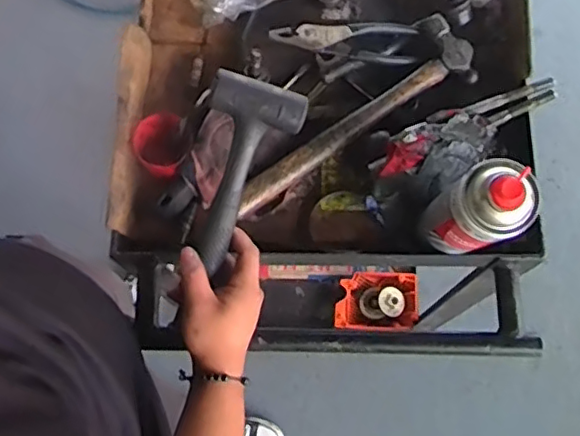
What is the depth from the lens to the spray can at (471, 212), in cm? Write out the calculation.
Edge pixels: (418, 227), (538, 187)
Real span parallel to the image plane ≈ 11.6 cm
Apparent span = √((538 - 418)² + (227 - 187)²) = 126 px
Focal length ≈ 620 px
Depth = focal length · real span / apparent span = 620 · 11.6 / 126 = 57.1 cm
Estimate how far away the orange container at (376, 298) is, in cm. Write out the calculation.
Edge pixels: (334, 304), (418, 304)
Real span parallel to the image plane ≈ 18.6 cm
Apparent span = 418 - 334 = 84 px
Depth = focal length · real span / apparent span = 620 · 18.6 / 84 = 137.3 cm
